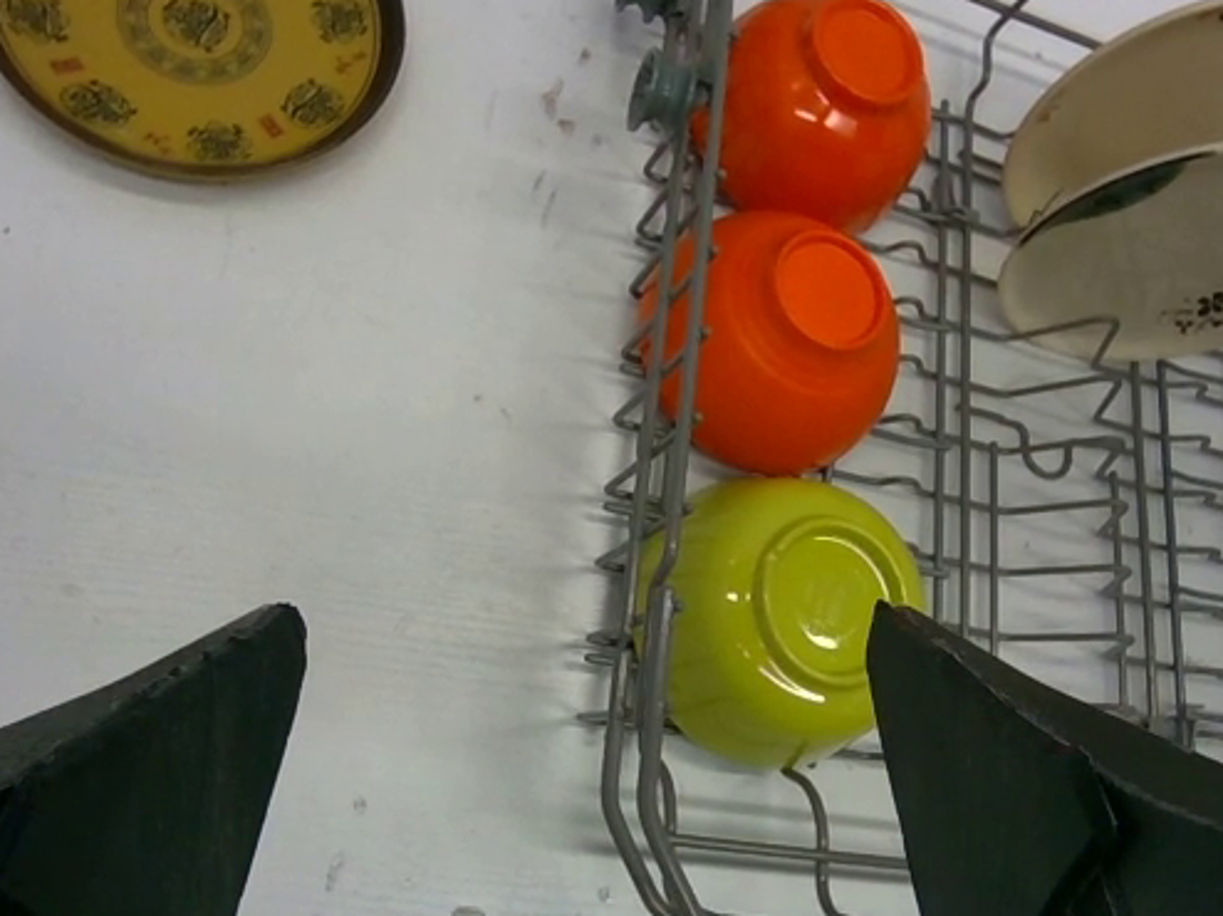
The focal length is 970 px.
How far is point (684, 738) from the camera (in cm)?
36.6
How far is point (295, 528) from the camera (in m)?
0.340
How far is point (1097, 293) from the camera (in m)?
0.440
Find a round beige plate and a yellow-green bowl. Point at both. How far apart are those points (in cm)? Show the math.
Round beige plate: pixel (1204, 248), depth ≈ 42.4 cm
Yellow-green bowl: pixel (788, 565), depth ≈ 33.2 cm
Gap in the image plane ≈ 24.2 cm
Depth gap = 42.4 − 33.2 = 9.2 cm
Total distance = √(gap in the image plane² + depth gap²) = √(24.2² + 9.2²) = 25.9 cm
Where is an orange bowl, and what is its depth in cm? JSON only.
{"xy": [798, 362], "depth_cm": 35.5}
